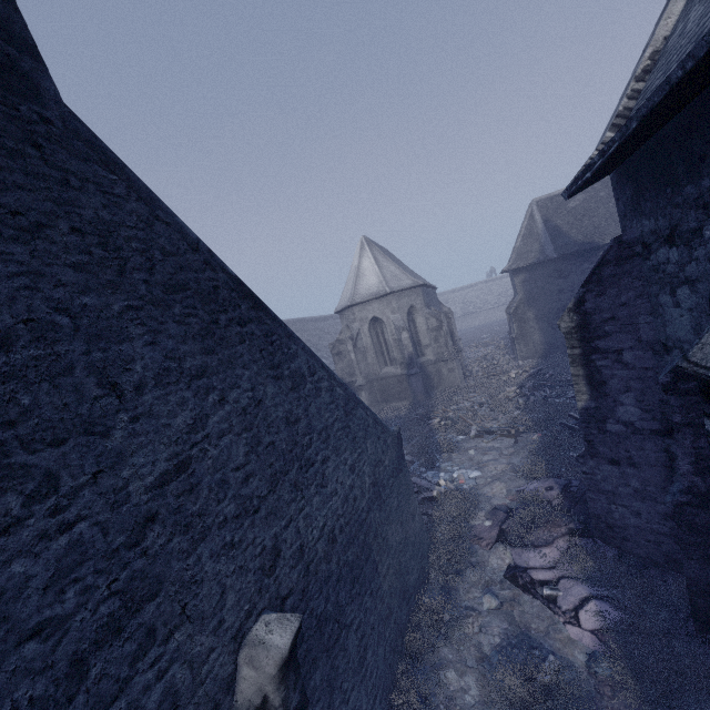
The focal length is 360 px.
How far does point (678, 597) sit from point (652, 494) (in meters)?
1.57

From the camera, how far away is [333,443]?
566 centimetres

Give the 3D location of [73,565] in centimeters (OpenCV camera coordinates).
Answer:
(-184, 138, 232)

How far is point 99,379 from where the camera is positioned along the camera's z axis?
2.72m

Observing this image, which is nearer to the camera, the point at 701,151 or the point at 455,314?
the point at 701,151

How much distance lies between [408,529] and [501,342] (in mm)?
32665

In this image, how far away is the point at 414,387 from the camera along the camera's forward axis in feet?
72.8

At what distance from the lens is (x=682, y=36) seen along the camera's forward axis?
4.23 metres

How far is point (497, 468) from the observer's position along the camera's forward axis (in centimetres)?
1204

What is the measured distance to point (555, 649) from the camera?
577 centimetres

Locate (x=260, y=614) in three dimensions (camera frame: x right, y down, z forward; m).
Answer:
(-0.97, 2.64, 3.62)

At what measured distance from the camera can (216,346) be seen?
153 inches

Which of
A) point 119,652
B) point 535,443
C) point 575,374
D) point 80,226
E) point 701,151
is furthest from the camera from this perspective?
point 535,443

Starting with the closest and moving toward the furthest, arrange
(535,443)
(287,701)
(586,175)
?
(287,701), (586,175), (535,443)

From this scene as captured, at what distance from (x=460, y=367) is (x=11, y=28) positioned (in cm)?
2368

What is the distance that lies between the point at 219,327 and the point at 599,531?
323 inches

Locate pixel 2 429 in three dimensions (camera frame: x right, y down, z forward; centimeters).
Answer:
(-213, 45, 215)

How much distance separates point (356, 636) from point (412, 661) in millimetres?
1791

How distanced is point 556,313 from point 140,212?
2709cm

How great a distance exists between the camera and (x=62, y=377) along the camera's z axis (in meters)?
2.51

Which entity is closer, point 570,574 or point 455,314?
point 570,574

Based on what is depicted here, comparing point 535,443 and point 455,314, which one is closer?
point 535,443

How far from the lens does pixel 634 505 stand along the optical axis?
21.4 feet
